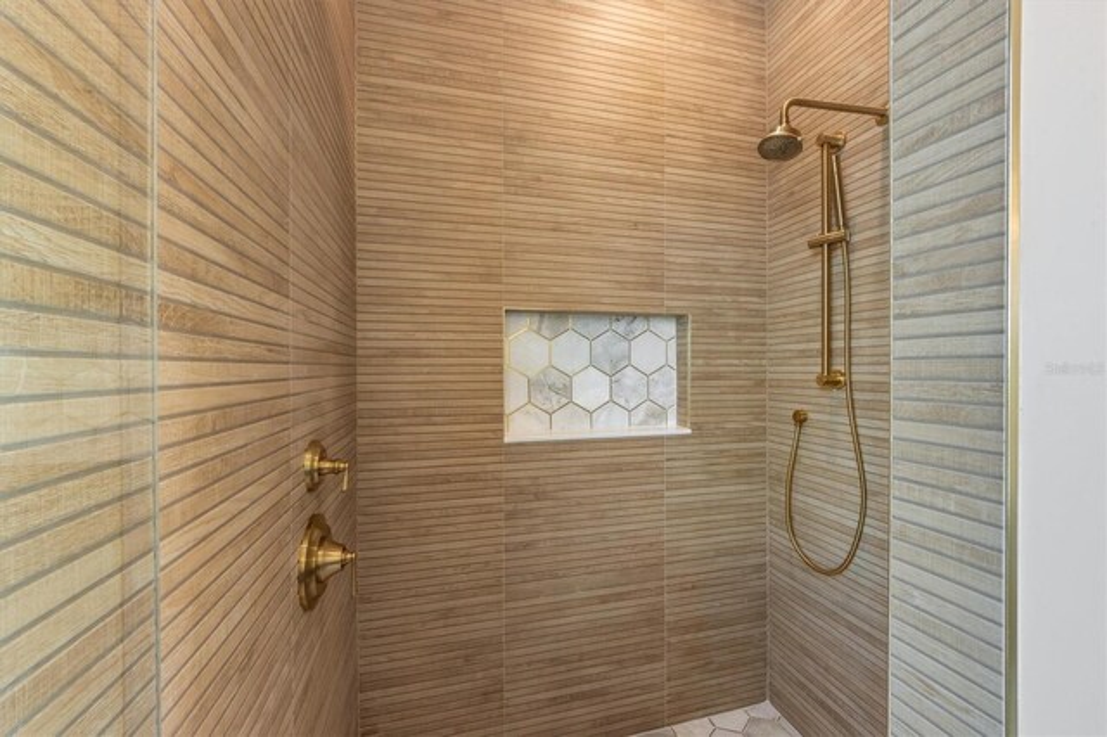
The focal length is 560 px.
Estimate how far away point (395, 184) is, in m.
1.597
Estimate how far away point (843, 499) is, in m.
1.623
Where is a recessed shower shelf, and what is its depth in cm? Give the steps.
Position in the image: (594, 376)
Edge pixels: (504, 378), (687, 374)
Size in pixels = √((687 − 504)² + (378 − 374)²) = 183 px
True size ≈ 61.1 cm
Distance from the camera = focal length × true size / size in pixels = 560 × 61.1 / 183 = 187.0 cm
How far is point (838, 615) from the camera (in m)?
1.630
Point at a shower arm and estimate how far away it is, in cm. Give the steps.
Position in the image: (831, 108)
Edge pixels: (780, 106), (886, 111)
Size in pixels = √((886 − 780)² + (111 − 106)²) = 106 px
True size ≈ 27.7 cm
Distance from the camera = focal length × true size / size in pixels = 560 × 27.7 / 106 = 146.3 cm
